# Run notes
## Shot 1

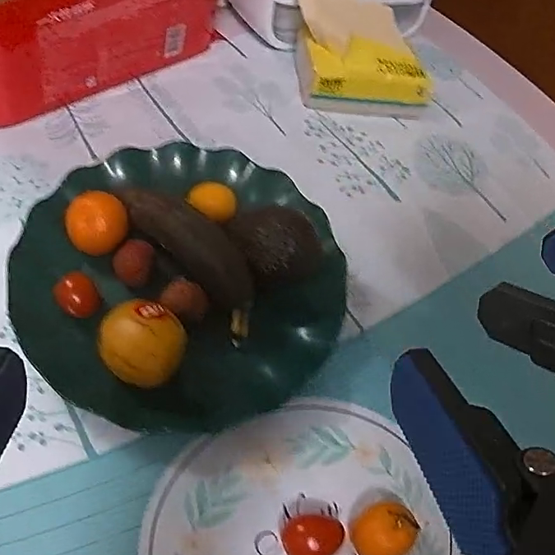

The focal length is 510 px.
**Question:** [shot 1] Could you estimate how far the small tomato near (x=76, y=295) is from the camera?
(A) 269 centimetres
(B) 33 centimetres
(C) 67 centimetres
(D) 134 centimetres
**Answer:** (B) 33 centimetres

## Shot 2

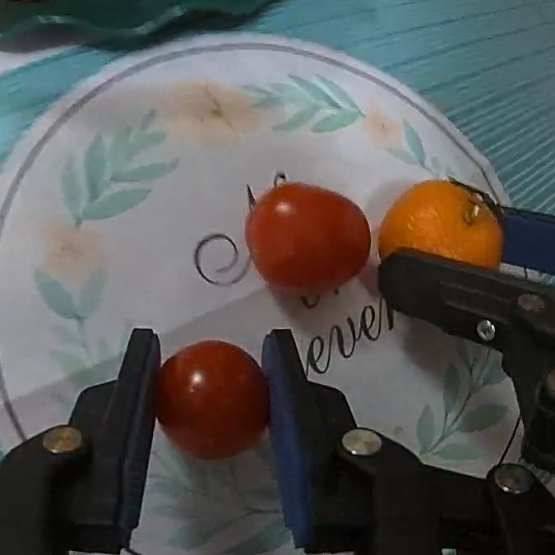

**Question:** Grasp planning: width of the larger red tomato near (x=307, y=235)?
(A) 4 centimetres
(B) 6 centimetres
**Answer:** (A) 4 centimetres

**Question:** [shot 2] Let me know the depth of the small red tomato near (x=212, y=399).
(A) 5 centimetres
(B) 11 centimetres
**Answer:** (B) 11 centimetres

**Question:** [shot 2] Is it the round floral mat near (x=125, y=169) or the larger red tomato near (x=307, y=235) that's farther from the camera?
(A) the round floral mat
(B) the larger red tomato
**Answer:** (A) the round floral mat

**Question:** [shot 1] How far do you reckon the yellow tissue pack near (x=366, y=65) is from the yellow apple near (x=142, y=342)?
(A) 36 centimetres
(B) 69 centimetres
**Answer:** (A) 36 centimetres

